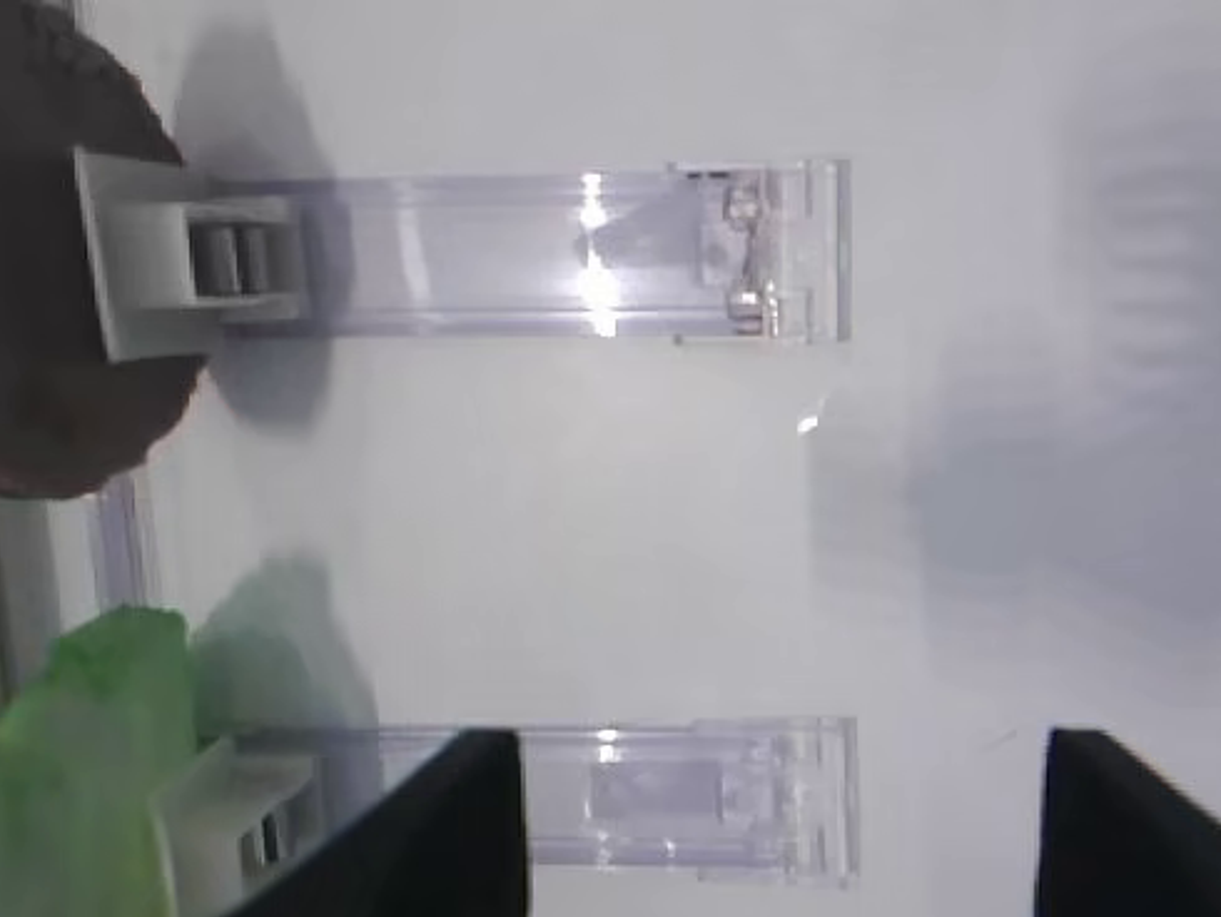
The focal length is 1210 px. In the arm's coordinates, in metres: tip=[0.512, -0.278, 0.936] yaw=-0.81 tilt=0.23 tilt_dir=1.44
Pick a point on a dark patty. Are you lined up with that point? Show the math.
Dark patty: at (56, 277)
Going straight down, the gripper lands at: (876, 538)
Offset right in the picture ≈ -0.142 m
Offset up in the picture ≈ 0.052 m
Picture right, in the arm's axes = (cos(yaw), sin(yaw)) = (cos(-0.81), sin(-0.81)) = (0.689, -0.724)
Picture up, in the arm's axes = (-sin(yaw), cos(yaw)) = (0.724, 0.689)
Move = offset right · picture right + offset up · picture up = -0.142 · (0.689, -0.724) + 0.052 · (0.724, 0.689) = (-0.060, 0.139) m
Target = tip + move = (0.512, -0.278) + (-0.060, 0.139) = (0.452, -0.139) m
Distance to move = √((-0.060)² + 0.139²) = 0.151 m
Lined up (within 0.02 m)? 0.151 ≥ 0.02, so no
